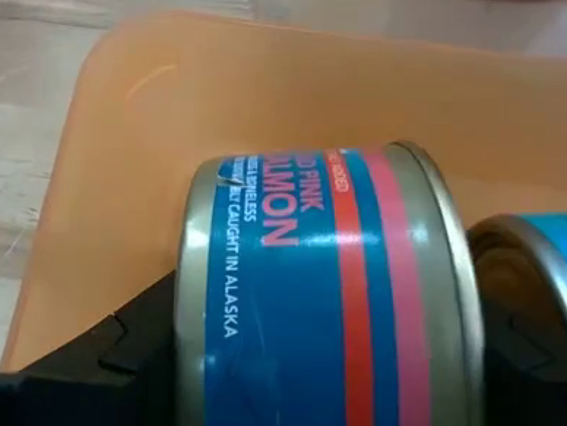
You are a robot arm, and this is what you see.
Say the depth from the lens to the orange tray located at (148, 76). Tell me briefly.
11 cm.
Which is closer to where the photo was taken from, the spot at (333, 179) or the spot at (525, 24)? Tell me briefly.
That's the spot at (333, 179).
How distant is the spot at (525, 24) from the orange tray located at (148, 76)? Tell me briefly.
roughly 14 cm
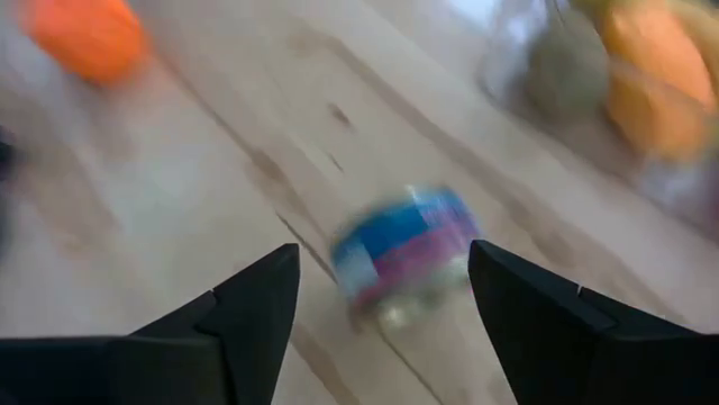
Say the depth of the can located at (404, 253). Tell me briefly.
16 cm.
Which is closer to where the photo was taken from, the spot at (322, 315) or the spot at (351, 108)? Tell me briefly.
That's the spot at (322, 315).
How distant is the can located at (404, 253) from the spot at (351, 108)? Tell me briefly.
roughly 16 cm
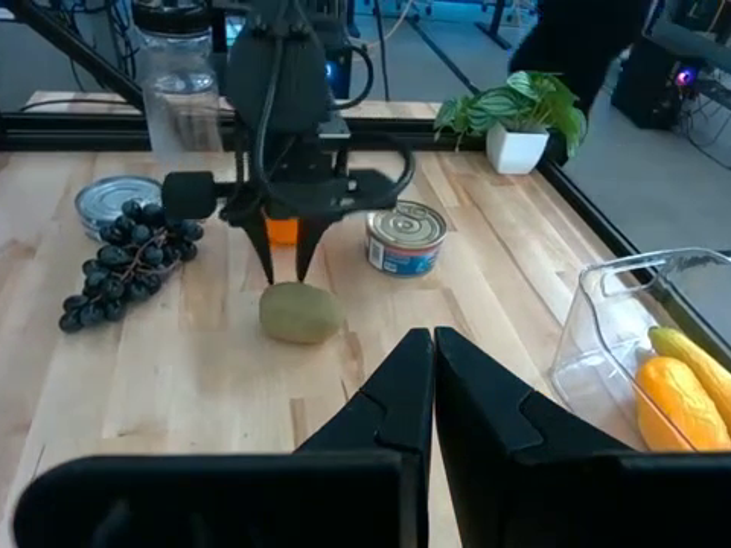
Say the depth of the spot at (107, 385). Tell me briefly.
39 cm.
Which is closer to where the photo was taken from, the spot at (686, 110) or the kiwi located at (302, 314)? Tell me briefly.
That's the kiwi located at (302, 314).
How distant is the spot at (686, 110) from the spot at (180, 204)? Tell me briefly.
roughly 369 cm
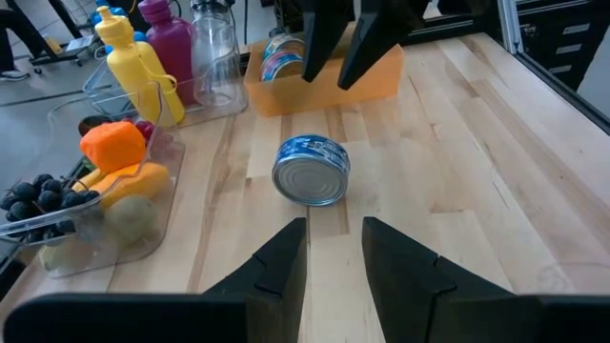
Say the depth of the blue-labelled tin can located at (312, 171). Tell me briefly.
32 cm.
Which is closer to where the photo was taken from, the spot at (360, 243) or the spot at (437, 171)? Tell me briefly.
That's the spot at (360, 243).
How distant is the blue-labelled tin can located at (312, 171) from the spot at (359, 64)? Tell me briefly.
roughly 12 cm
